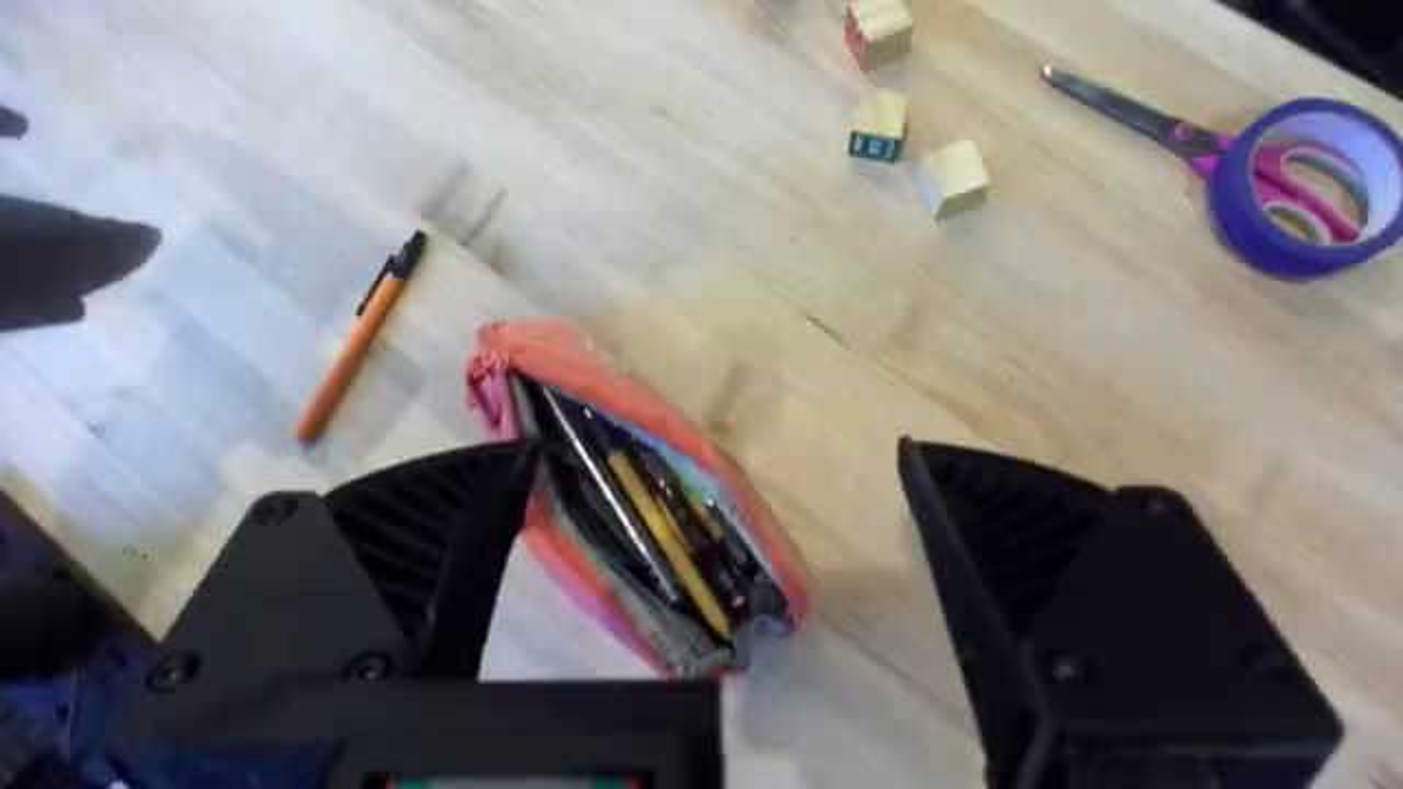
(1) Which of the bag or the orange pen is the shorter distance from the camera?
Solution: The bag, it seems.
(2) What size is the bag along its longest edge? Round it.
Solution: Around 20 cm long.
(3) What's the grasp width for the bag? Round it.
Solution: Around 10 cm across.
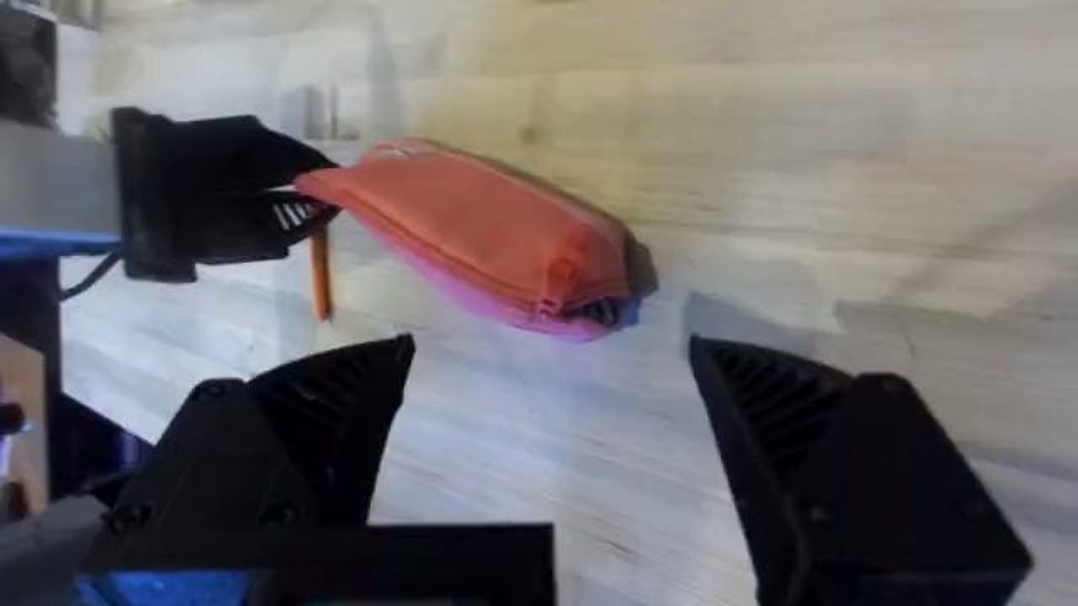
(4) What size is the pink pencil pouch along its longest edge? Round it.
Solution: Around 19 cm long.
